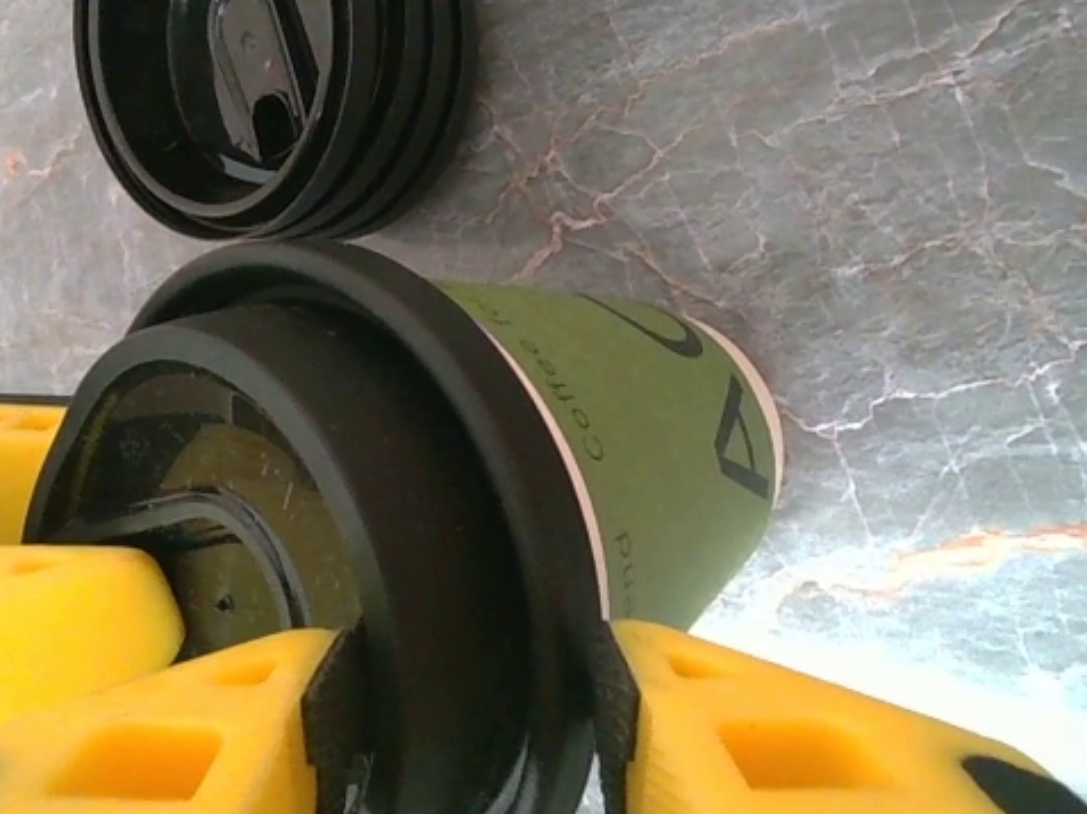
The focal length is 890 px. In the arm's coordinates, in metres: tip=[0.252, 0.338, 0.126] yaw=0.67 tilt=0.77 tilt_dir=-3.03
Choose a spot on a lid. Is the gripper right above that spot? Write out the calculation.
Lid: pixel (474, 701)
Going straight down, the gripper lands at: (474, 661)
Gap right in the image ≈ 0.001 m
Gap up in the image ≈ -0.003 m
Image right, in the arm's axes = (cos(yaw), sin(yaw)) = (cos(0.67), sin(0.67)) = (0.784, 0.621)
Image up, in the arm's axes = (-sin(yaw), cos(yaw)) = (-0.621, 0.784)
Move = gap right * image right + gap up * image up = 0.001 * (0.784, 0.621) + (-0.003) * (-0.621, 0.784) = (0.003, -0.002) m
Goal = tip + move = (0.252, 0.338) + (0.003, -0.002) = (0.255, 0.336) m
Length of the move = sqrt(0.003^2 + (-0.002)^2) = 0.004 m
Lined up (within 0.02 m)? 0.004 < 0.02, so yes
